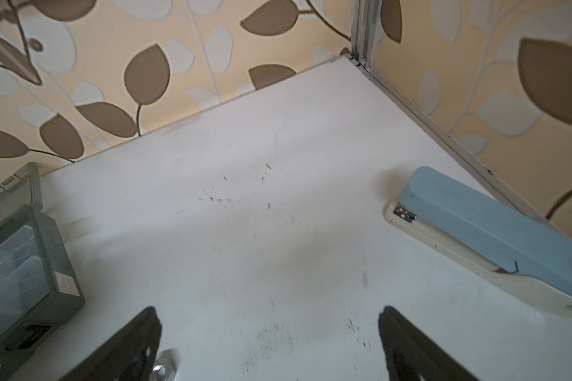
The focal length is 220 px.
The silver nut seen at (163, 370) won't move. To reach it, does the blue stapler go up or down in the image?

down

Considering only horizontal position, should the blue stapler be moved right or left to be centred in the frame?

left

I'm trying to figure out the layout here. Is the blue stapler on the left or the right of the silver nut in the photo?

right

